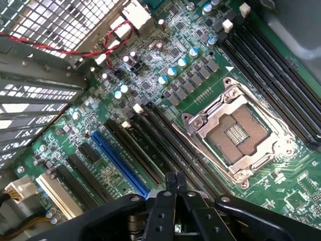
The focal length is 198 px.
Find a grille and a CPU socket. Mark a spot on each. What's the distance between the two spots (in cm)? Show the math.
Grille: at (60, 20), depth: about 14.2 cm
CPU socket: at (239, 132), depth: about 20.0 cm
Offset across the image: about 17.5 cm
Depth offset = 20.0 - 14.2 = 5.8 cm
Total distance = sqrt(offset across the image^2 + depth offset^2) = sqrt(17.5^2 + 5.8^2) = 18.4 cm
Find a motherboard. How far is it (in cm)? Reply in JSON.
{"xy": [200, 70], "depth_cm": 19.6}
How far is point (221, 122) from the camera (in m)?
0.20
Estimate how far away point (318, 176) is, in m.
0.20
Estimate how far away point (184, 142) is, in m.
0.21
